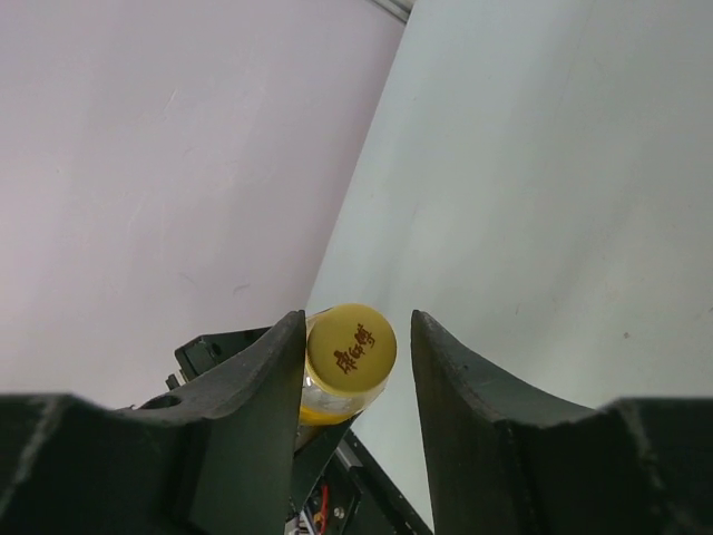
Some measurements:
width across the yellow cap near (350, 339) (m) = 0.029
